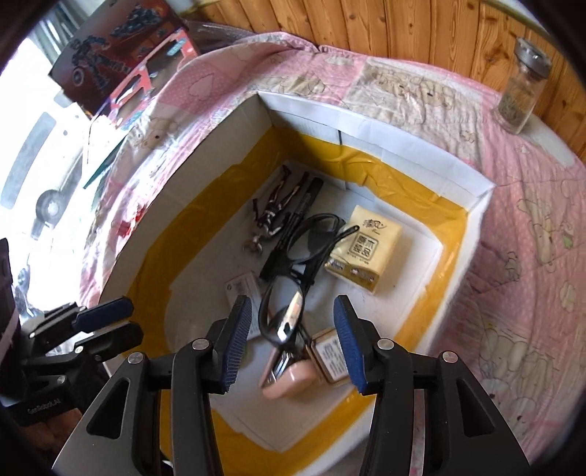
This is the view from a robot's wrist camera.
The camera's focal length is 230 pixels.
distance camera pixel (314, 145)
7.9 inches.

I want to know how far pixel (392, 282) is from the camera.
7.5 inches.

Of pixel (457, 298) and pixel (123, 196), which has the smaller depth?
Pixel (457, 298).

